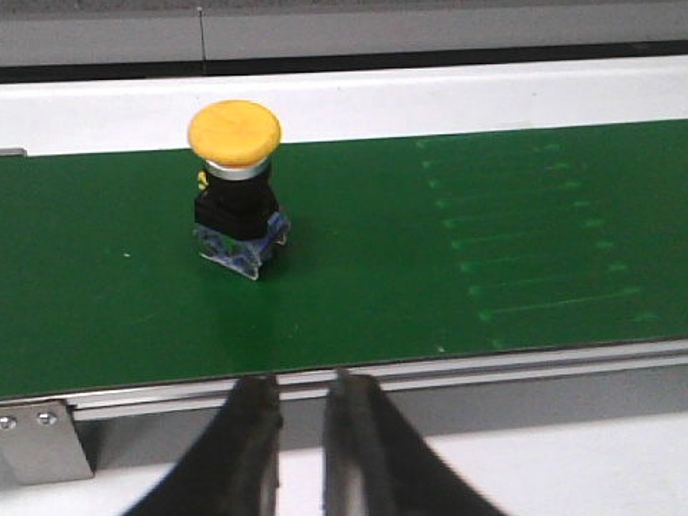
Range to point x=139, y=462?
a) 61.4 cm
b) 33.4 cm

b

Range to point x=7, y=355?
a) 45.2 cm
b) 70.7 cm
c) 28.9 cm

c

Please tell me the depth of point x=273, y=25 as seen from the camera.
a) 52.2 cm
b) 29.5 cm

a

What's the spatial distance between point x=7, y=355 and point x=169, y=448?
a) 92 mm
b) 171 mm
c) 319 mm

a

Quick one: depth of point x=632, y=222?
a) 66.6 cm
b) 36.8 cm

b

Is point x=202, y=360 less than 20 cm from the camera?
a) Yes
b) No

b

